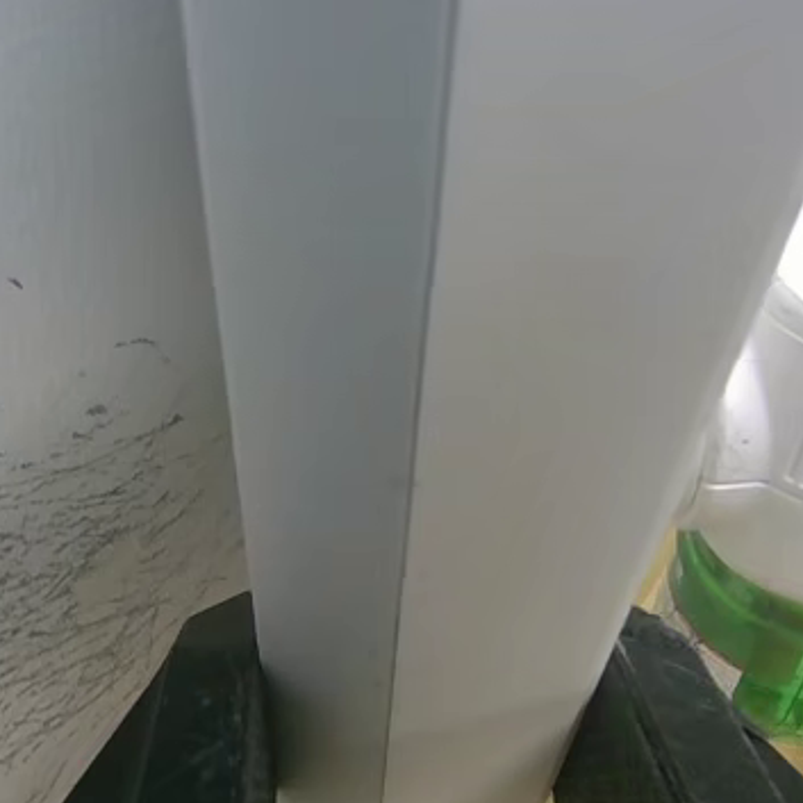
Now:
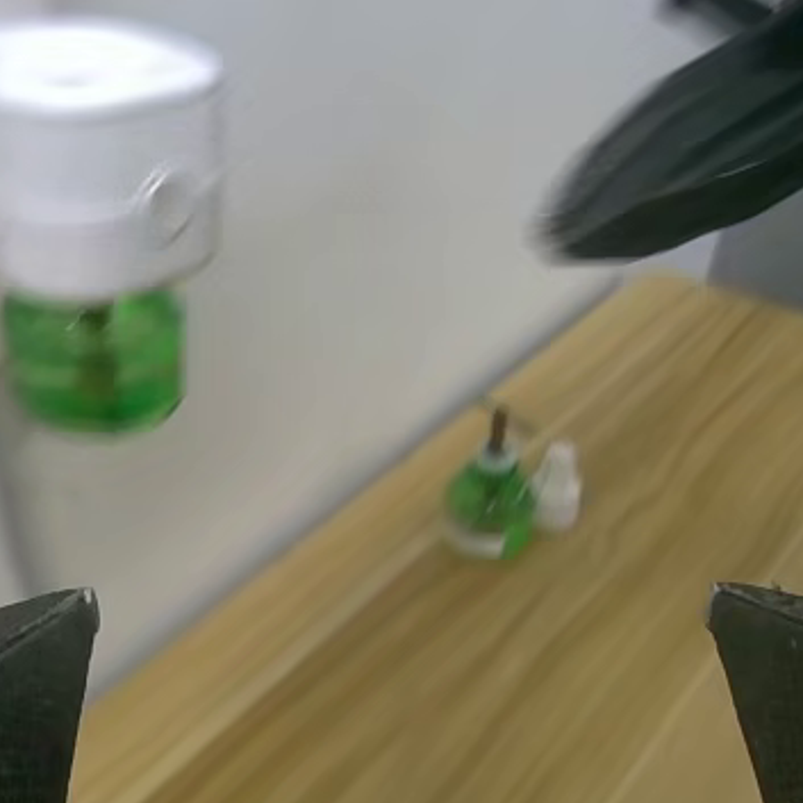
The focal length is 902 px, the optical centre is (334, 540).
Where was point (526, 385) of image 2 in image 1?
hidden
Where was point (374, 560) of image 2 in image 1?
out of view
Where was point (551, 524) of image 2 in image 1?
hidden
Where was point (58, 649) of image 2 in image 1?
on the gripper
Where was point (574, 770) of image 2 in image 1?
out of view
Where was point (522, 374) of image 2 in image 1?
hidden
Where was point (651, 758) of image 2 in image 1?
out of view
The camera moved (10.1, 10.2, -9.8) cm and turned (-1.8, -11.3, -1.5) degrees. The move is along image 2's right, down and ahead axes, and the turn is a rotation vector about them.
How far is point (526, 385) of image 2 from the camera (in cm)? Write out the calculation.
In image 1: hidden, so can't triangulate
Depth ≈ 54.1 cm
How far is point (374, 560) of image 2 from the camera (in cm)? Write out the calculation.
In image 1: out of view, so can't triangulate
Depth ≈ 43.6 cm
